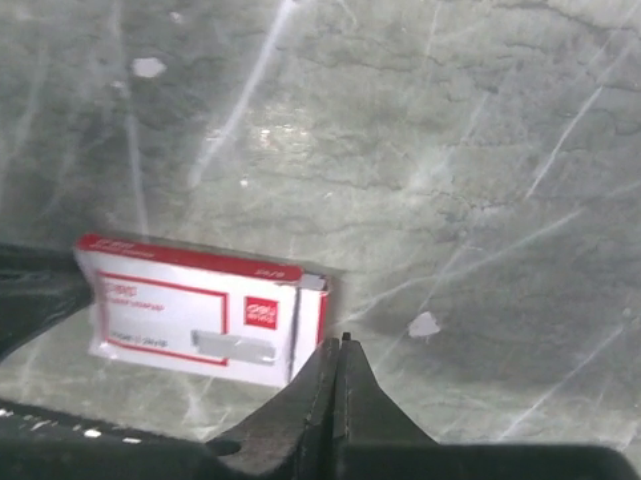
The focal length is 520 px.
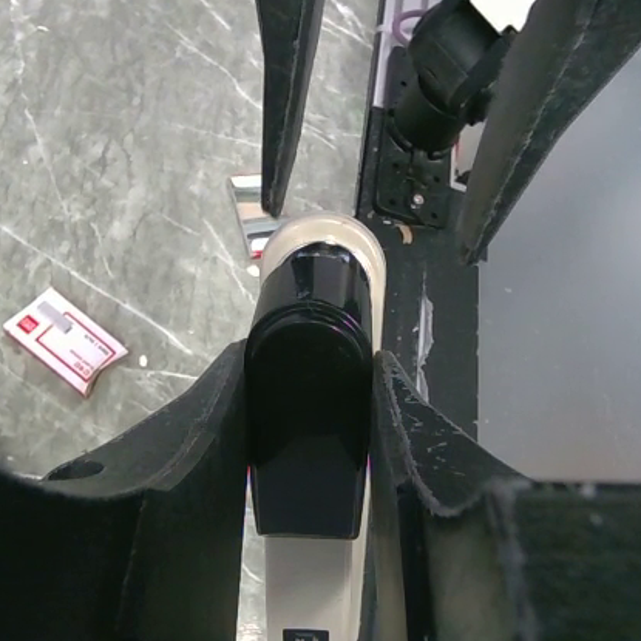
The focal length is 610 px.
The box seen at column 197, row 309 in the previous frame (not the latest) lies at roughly 6 inches from the camera.
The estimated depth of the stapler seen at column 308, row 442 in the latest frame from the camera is 4 inches.
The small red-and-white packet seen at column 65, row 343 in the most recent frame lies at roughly 15 inches from the camera.
